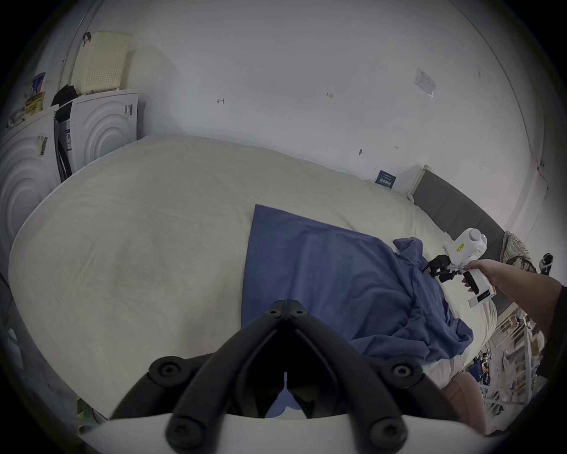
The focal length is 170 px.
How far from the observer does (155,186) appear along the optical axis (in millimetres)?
361

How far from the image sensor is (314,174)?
765mm

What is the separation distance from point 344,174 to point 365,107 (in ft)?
1.644

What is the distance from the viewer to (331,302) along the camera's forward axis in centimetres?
25.6

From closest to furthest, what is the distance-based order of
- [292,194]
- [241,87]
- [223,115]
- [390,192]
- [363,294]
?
[363,294], [292,194], [241,87], [223,115], [390,192]

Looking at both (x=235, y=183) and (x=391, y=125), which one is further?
(x=391, y=125)

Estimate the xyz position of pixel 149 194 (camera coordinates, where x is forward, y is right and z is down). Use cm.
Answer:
(32.9, -33.7, -8.2)

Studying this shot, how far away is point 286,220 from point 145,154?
66.3 cm

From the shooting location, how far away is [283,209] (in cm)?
43.2

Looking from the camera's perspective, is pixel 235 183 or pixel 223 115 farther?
pixel 223 115

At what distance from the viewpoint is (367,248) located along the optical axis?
393mm

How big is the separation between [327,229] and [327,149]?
0.823 meters

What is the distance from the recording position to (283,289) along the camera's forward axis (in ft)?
0.823

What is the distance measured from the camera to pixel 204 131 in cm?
91.8

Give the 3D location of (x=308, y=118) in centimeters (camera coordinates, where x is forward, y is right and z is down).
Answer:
(90.3, 15.2, -68.0)

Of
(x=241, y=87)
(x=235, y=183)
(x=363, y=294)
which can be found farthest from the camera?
(x=241, y=87)

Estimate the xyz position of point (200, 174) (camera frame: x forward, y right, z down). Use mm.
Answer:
(460, -257, -162)

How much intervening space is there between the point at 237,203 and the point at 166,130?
42.12 inches

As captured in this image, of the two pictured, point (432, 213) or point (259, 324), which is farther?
point (432, 213)

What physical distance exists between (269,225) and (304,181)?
0.348m

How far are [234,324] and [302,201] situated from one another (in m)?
0.389

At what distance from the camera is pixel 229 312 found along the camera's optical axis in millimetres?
203

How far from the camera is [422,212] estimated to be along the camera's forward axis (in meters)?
0.901
